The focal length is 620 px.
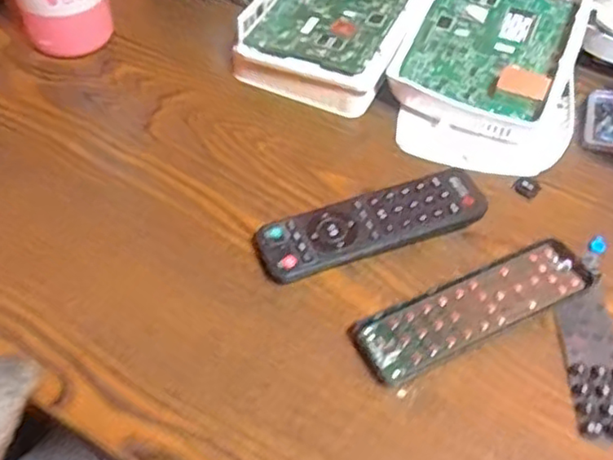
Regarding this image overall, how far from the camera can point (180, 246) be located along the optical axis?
0.42 meters

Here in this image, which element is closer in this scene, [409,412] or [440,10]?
[409,412]

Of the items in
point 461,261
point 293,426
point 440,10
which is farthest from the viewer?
point 440,10

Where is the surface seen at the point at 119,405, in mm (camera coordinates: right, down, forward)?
(-106, 99, 349)

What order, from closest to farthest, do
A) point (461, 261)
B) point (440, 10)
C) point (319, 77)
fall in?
point (461, 261)
point (319, 77)
point (440, 10)

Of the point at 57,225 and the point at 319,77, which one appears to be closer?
the point at 57,225

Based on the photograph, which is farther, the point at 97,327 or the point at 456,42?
the point at 456,42

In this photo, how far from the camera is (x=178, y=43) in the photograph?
557 mm

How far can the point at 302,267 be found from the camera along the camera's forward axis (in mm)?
395

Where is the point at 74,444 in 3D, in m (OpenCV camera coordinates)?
(-0.385, 0.356, 1.023)

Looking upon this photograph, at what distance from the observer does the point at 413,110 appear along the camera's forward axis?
1.638 feet

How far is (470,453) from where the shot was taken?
1.130 feet

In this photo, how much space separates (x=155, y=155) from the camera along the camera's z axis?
18.59 inches

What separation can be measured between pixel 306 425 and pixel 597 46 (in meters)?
0.40

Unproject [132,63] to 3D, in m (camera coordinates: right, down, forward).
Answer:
(-0.149, -0.143, 0.529)

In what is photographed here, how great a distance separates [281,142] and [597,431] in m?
0.29

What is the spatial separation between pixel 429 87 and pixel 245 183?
169 millimetres

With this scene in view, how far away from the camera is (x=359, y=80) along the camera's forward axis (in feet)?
1.58

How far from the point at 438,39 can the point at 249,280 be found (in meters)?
0.27

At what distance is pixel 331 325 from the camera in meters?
0.39

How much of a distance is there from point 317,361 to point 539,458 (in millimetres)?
133

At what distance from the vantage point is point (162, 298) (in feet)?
1.31

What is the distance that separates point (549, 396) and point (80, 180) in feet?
1.14
